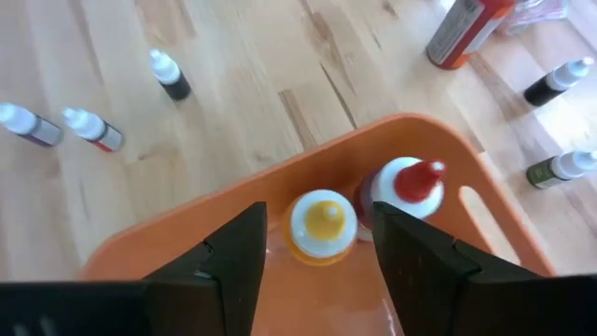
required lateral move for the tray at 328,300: right
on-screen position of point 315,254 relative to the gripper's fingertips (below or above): below
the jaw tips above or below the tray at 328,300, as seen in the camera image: above
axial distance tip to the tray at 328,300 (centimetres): 6
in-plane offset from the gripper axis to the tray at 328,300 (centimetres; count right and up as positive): (1, -10)
